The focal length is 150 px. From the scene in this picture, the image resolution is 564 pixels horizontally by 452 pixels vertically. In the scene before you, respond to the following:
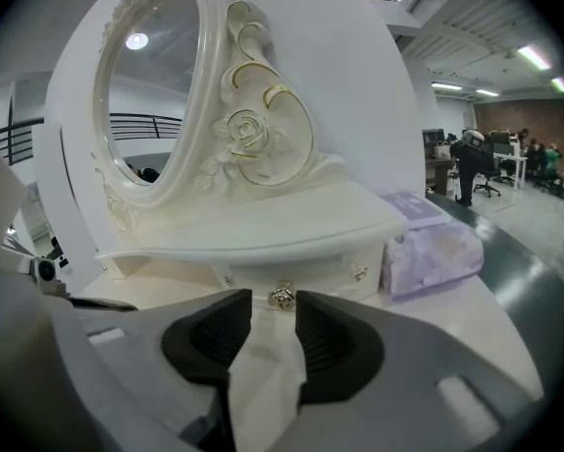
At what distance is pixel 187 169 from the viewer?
21.3 cm

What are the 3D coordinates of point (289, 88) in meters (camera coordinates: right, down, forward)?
(0.013, -0.173, 0.145)

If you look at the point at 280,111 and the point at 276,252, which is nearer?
the point at 276,252

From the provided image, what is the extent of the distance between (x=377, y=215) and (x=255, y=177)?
16.8 centimetres

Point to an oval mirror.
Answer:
(148, 95)

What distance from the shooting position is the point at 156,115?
303.1 cm

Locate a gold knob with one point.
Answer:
[282, 297]

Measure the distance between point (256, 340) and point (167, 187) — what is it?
291mm

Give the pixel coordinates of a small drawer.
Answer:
(294,273)

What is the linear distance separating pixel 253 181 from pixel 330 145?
0.12m

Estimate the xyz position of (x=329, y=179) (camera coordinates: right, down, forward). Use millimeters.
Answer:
(66, -64, 195)

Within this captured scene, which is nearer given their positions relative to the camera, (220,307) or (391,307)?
(220,307)

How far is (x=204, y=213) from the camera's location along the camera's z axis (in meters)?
0.26

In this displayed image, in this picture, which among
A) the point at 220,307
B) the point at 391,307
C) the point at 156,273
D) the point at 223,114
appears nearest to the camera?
the point at 220,307

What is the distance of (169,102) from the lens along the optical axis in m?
3.17

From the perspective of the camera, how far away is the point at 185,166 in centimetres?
20.8

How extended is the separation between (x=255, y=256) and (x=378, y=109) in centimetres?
26.0

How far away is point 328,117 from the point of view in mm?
174

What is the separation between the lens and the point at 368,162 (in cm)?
19.6

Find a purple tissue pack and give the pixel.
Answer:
(435, 244)

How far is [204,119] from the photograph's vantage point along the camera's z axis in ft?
0.56
